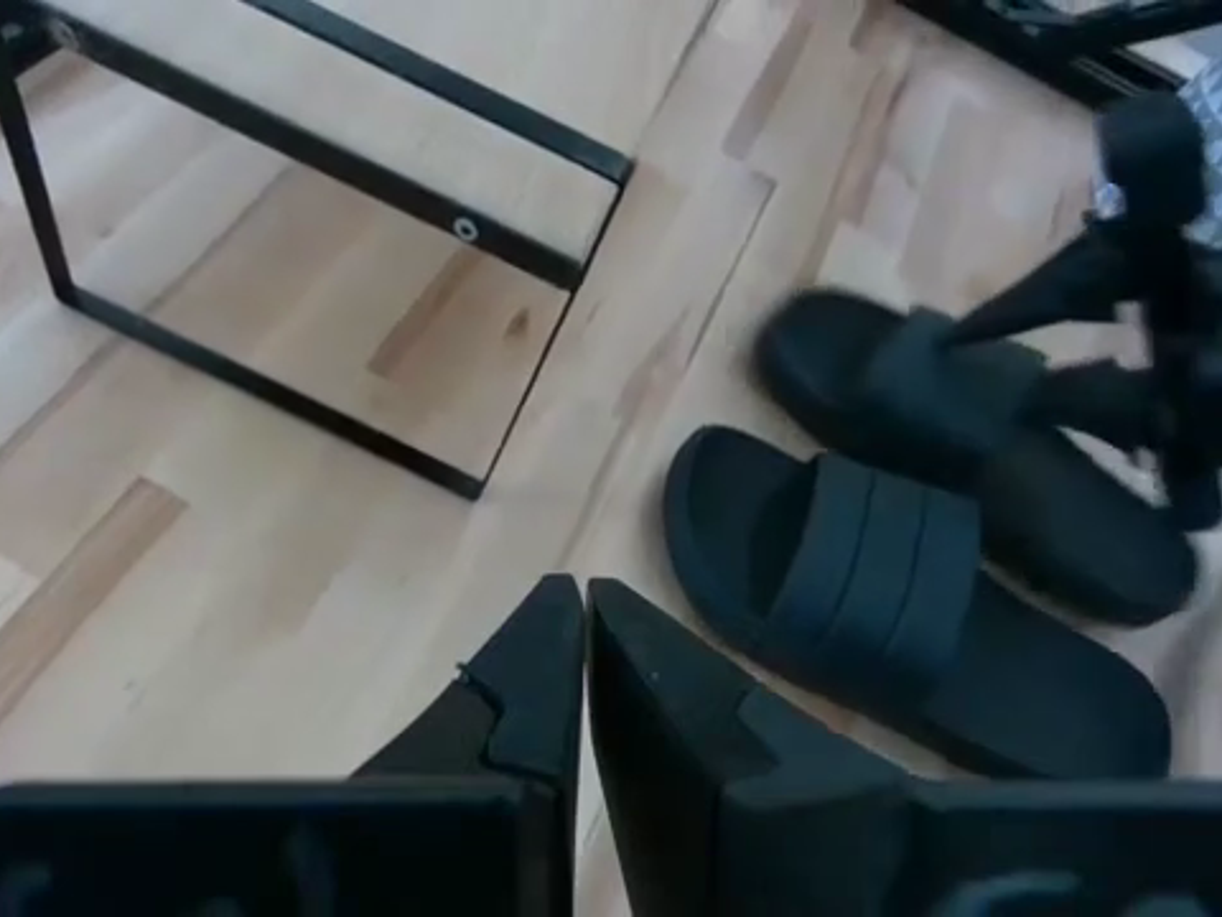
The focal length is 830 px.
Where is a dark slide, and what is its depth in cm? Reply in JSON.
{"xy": [826, 551], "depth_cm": 33.5}
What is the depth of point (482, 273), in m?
0.387
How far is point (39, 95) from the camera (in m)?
0.374
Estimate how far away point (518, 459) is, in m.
0.352
